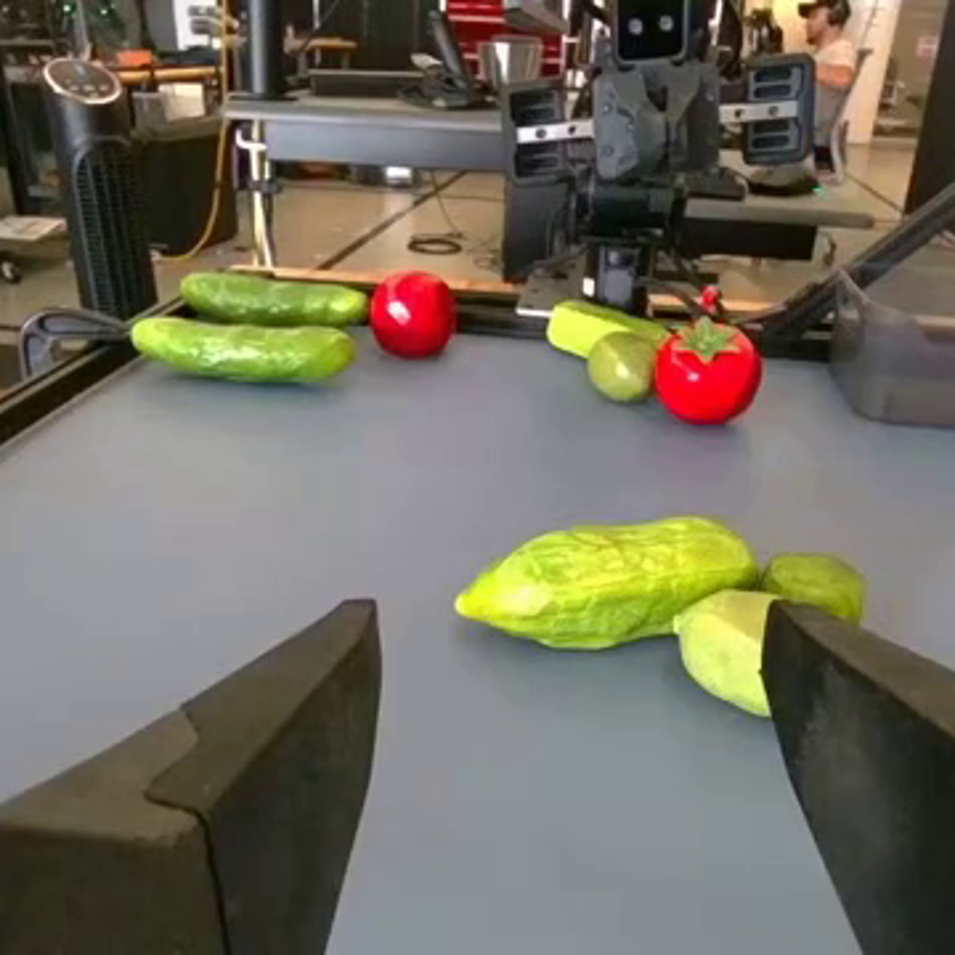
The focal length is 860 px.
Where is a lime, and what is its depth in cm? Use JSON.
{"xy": [624, 356], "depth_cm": 59.6}
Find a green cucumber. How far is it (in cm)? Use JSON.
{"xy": [234, 354], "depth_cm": 59.7}
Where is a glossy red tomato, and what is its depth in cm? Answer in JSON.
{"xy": [706, 359], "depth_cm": 54.9}
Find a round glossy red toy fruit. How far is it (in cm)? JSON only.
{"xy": [412, 317], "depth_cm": 65.7}
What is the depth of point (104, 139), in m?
1.465
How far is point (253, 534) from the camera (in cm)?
44.3
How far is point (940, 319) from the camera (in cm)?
69.2
